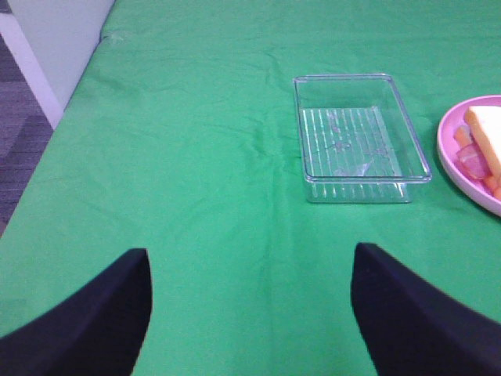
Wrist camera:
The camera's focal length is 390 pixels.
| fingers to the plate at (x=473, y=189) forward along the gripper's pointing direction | 28.7 cm |
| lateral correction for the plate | 25.1 cm right |
